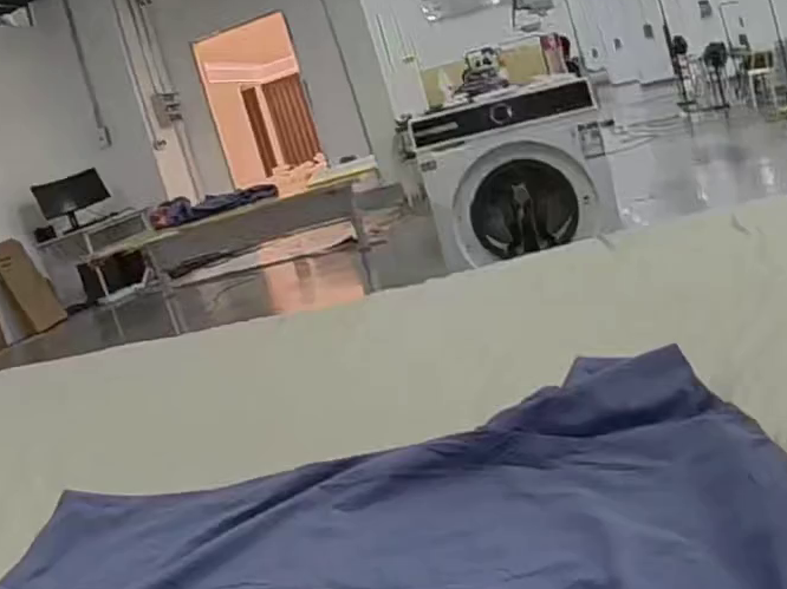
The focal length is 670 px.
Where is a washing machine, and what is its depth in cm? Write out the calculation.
Pixel: (516, 175)
Edge pixels: (427, 195), (605, 148)
Apparent span = √((605 − 427)² + (195 − 148)²) = 184 px
Real span ≈ 59.0 cm
Distance from the camera = focal length × real span ÷ apparent span = 670 × 59.0 ÷ 184 = 214.8 cm
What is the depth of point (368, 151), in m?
6.967
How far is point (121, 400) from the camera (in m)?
1.003
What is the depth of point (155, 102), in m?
6.871
